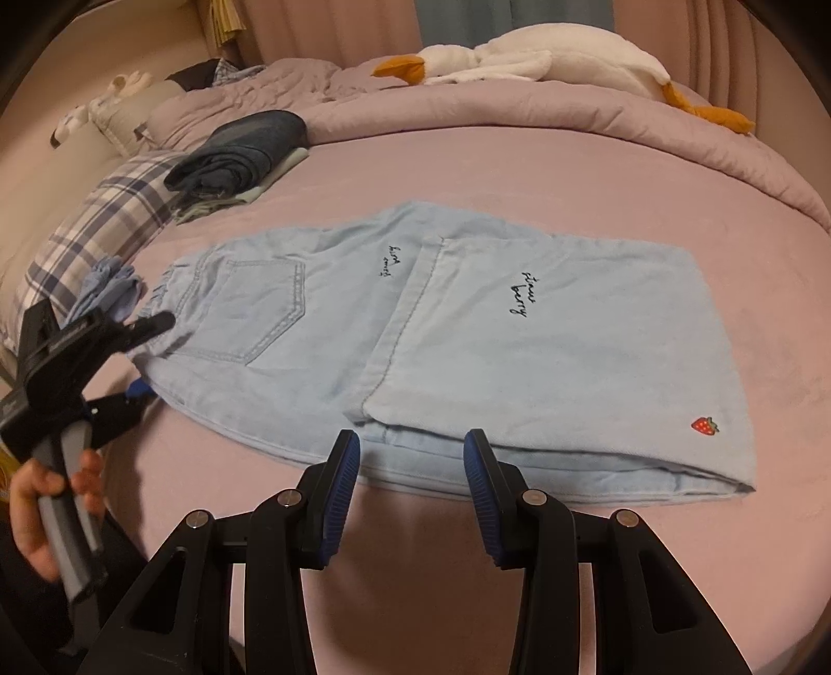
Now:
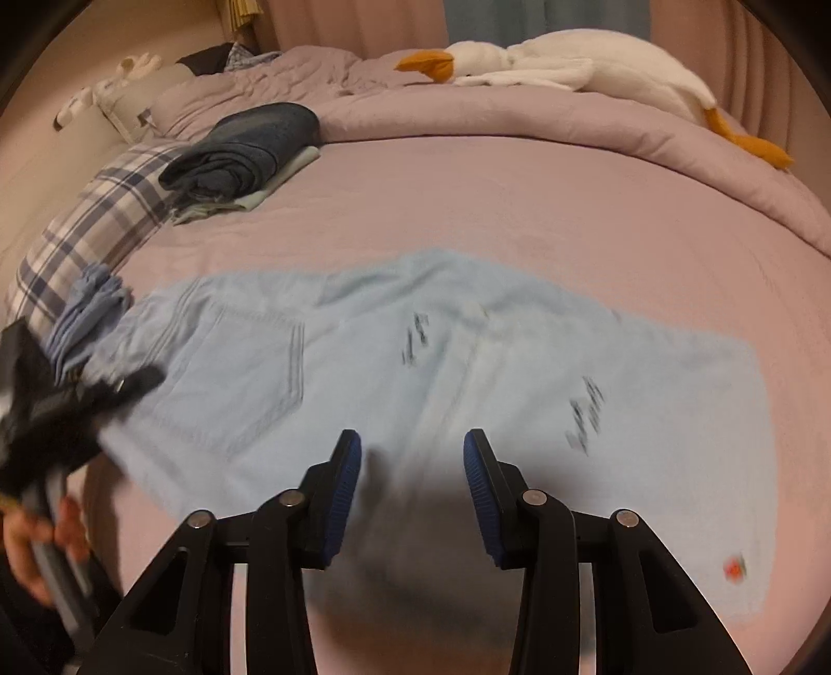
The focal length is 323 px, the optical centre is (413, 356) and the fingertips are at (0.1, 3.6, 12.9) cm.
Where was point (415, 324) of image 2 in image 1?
[390, 252]
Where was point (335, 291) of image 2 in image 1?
[329, 239]
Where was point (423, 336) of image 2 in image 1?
[396, 259]
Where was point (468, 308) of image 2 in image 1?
[429, 238]
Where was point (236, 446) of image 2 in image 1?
[251, 353]
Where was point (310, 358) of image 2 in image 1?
[310, 284]
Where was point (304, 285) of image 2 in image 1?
[304, 235]
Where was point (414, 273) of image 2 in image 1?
[389, 220]
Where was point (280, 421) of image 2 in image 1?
[288, 330]
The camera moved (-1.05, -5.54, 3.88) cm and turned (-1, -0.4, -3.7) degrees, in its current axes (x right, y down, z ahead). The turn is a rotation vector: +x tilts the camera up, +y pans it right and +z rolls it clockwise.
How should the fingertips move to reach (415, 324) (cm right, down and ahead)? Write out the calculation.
In image 1: (390, 252)
Lens distortion: small
With the camera's turn undone = (390, 252) rotated by (1, 0.4, 3.7) degrees = (399, 245)
Parallax in y = 245 - 324 = -79 px
Pixels from centre = 245 - 356 = -111 px
Depth = (focal length * move down - pixels from centre * move ahead) / parallax = (323 * (-5.54) - (-111) * 3.88) / (-79) = (-1789.42 - (-430.68)) / (-79) = -1358.74 / (-79) = 17.2 cm
Right of the camera = (x - centre x) * depth / focal length = (415 - 413) * 17.2 / 323 = 0.1 cm
Down from the camera = (y - centre y) * depth / focal length = (324 - 356) * 17.2 / 323 = -1.7 cm
From the fingertips = (right, down, depth) - fingertips = (0.1, -1.7, 17.2) - (0.1, 3.6, 12.9) = (0.0, -5.3, 4.3) cm
Between the fingers? no
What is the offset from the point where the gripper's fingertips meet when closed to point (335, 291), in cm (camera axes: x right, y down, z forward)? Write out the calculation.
In image 1: (329, 239)
Lens distortion: too large to triangulate
Depth by eye ~ 18.7 cm
Right of the camera ~ -4.6 cm
Down from the camera ~ -3.9 cm
From the fingertips = (right, down, depth) - fingertips = (-4.6, -3.9, 18.7) - (0.1, 3.6, 12.9) = (-4.7, -7.5, 5.8) cm
Between the fingers? no
